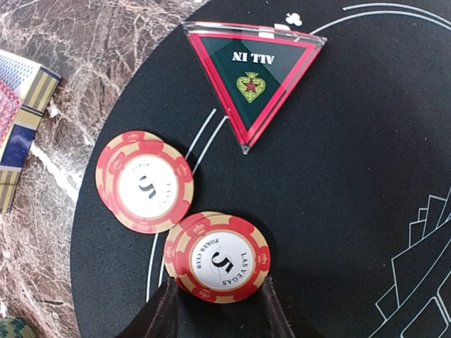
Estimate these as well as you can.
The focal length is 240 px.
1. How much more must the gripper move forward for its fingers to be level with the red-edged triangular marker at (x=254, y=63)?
0.051 m
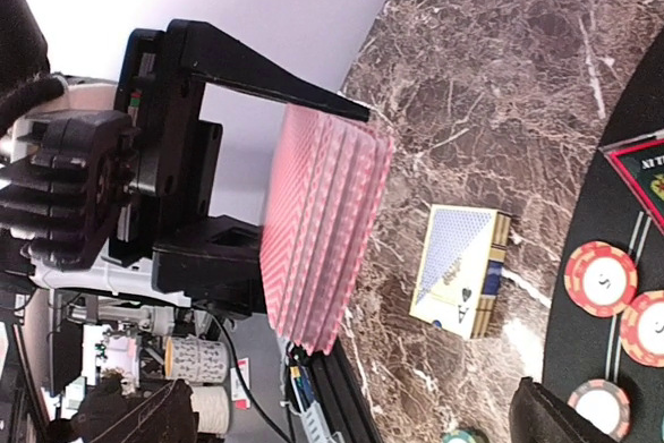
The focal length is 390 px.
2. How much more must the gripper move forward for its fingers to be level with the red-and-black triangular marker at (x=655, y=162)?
0.103 m
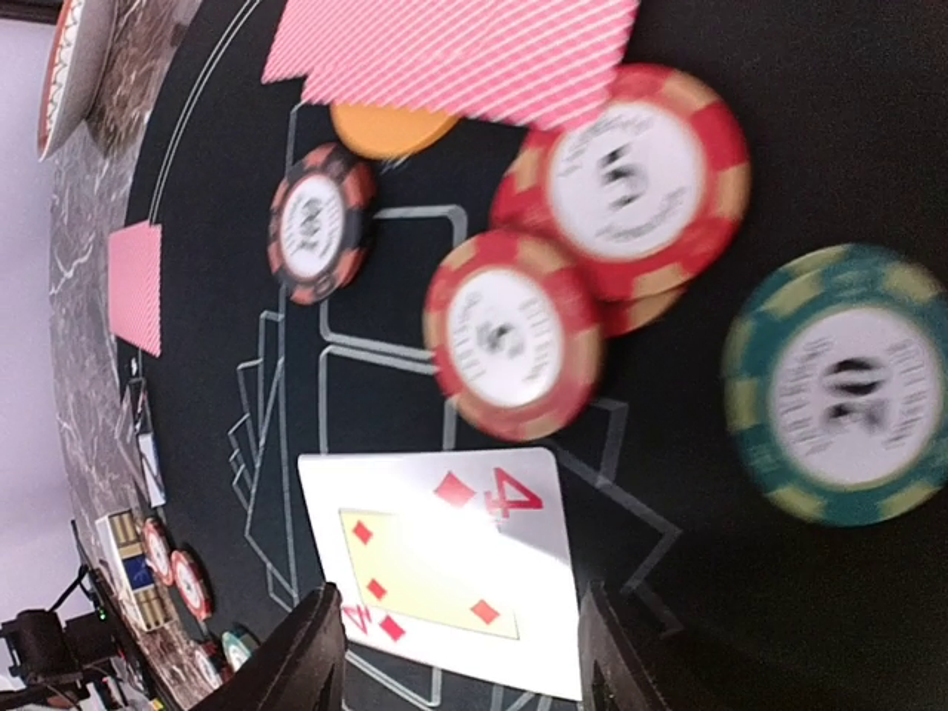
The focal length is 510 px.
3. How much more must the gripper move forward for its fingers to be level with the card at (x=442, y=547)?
0.024 m
